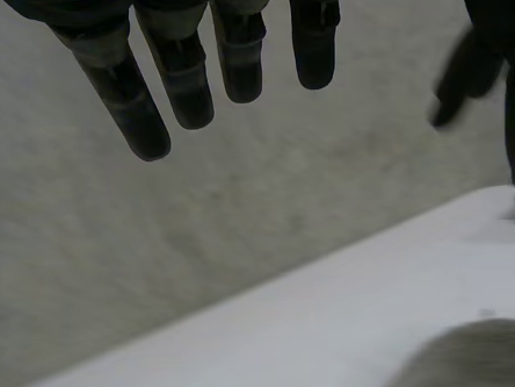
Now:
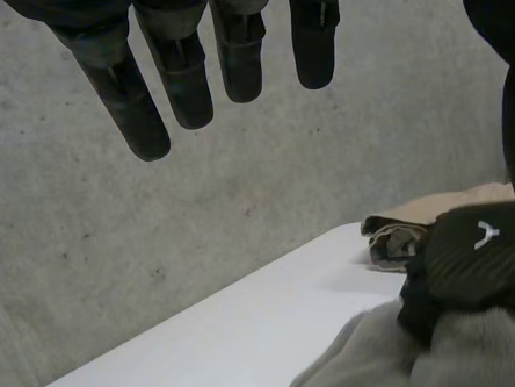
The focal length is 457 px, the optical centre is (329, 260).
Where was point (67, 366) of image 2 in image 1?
[212, 299]
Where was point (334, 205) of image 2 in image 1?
[476, 167]
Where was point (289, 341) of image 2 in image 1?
[427, 284]
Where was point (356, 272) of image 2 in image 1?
[501, 227]
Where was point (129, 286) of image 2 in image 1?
[269, 230]
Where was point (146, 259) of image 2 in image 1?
[286, 206]
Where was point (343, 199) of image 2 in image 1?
[487, 161]
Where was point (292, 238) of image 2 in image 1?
[429, 199]
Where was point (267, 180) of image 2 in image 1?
[407, 136]
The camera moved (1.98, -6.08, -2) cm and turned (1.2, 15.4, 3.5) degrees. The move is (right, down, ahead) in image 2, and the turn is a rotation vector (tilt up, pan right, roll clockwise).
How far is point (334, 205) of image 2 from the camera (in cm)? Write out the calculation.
In image 1: (476, 167)
Lens distortion: small
With the camera's turn undone = (476, 167) rotated by (-1.2, -15.4, -3.5) degrees = (343, 176)
Disparity in y = 176 − 205 = -29 px
Pixels from centre = 176 − 260 = -84 px
Depth = (focal length × move down − pixels from centre × move ahead) ÷ disparity = (457 × (-6.08) − (-84) × (-2)) ÷ (-29) = (-2778.56 − 168) ÷ (-29) = -2946.56 ÷ (-29) = 101.6 cm
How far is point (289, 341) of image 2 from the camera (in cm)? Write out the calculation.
In image 1: (427, 284)
Lens distortion: small
With the camera's turn undone = (427, 284) rotated by (-1.2, -15.4, -3.5) degrees = (304, 291)
Disparity in y = 291 − 341 = -50 px
Pixels from centre = 291 − 260 = 31 px
Depth = (focal length × move down − pixels from centre × move ahead) ÷ disparity = (457 × (-6.08) − 31 × (-2)) ÷ (-50) = (-2778.56 − (-62)) ÷ (-50) = -2716.56 ÷ (-50) = 54.3 cm
